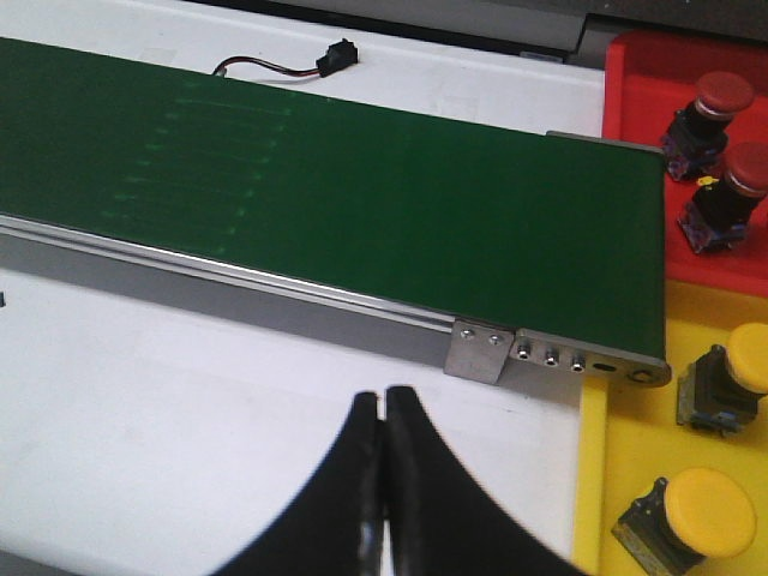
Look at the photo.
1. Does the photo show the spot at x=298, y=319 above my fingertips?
Yes.
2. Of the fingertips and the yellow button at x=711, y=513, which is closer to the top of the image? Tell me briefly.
The fingertips are closer to the top edge than the yellow button at x=711, y=513.
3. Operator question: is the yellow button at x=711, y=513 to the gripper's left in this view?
no
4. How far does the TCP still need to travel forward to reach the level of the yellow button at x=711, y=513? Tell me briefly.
108mm ahead.
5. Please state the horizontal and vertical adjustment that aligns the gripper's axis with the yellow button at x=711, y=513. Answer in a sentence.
It's 139mm to the right and 116mm down.
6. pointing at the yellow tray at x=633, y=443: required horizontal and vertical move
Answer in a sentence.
You'd go 144mm to the right and 145mm down.
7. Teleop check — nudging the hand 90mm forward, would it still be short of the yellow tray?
yes
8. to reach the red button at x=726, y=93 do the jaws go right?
yes
